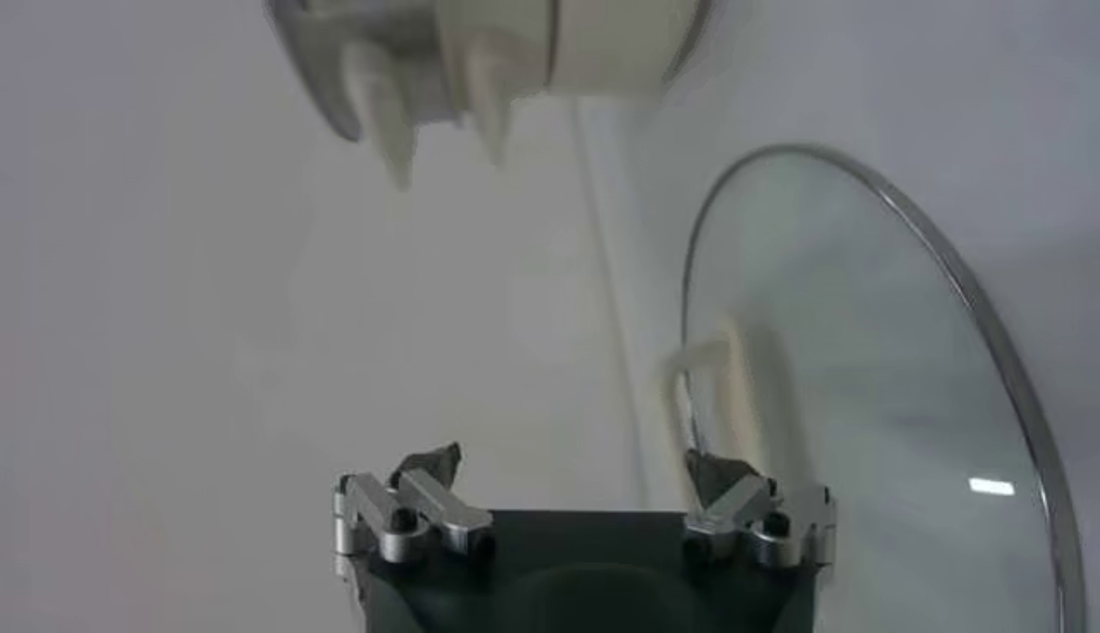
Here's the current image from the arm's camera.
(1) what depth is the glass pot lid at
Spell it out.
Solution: twenty-three centimetres
